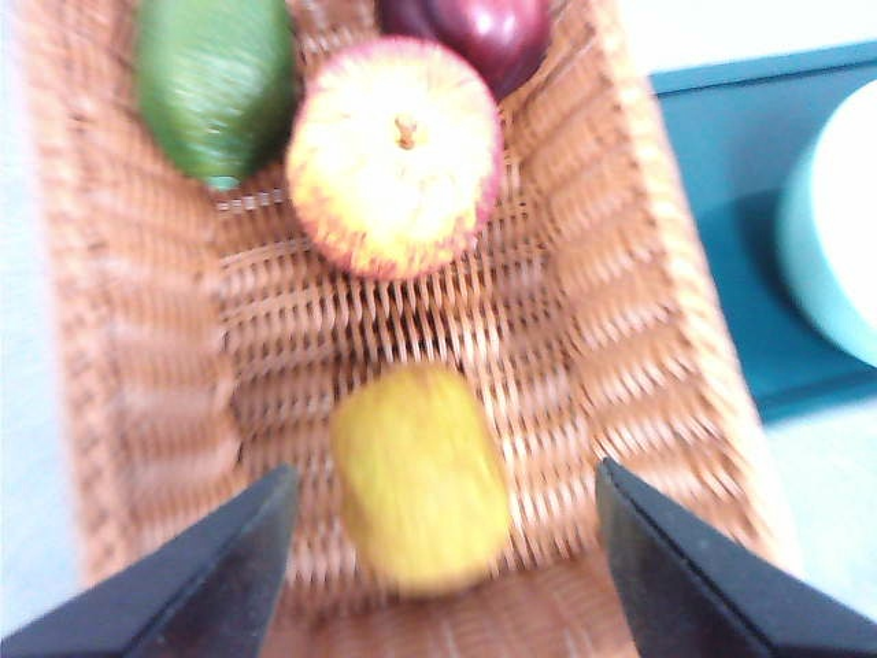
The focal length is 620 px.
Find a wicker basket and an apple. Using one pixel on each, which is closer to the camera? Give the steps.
Wicker basket: at (214, 343), depth ≈ 23.0 cm
Apple: at (393, 158), depth ≈ 18.3 cm
Comparison: 18.3 < 23.0
Closer to the camera: apple
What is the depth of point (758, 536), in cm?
18.7
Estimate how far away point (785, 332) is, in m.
0.267
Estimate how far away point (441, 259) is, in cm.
20.6
